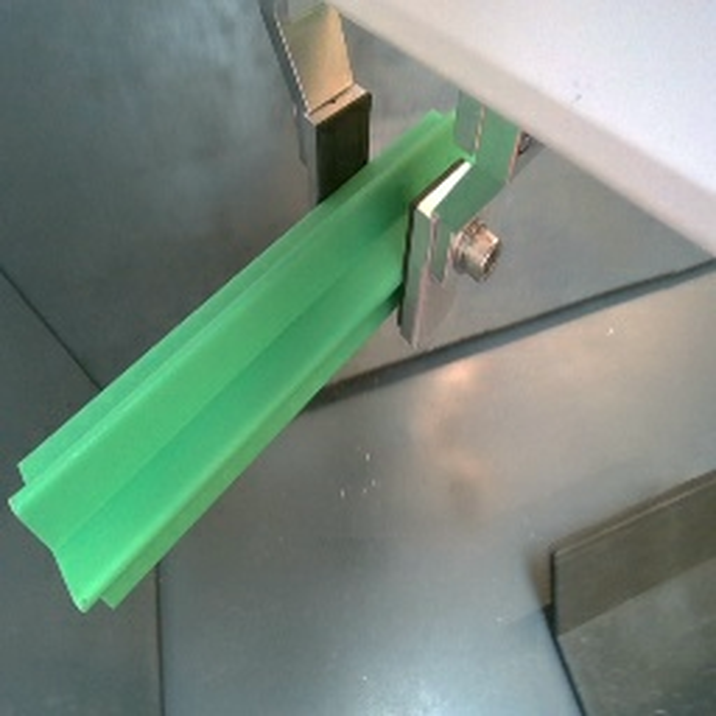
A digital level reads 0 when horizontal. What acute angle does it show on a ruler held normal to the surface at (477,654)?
90 degrees
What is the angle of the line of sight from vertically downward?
34 degrees
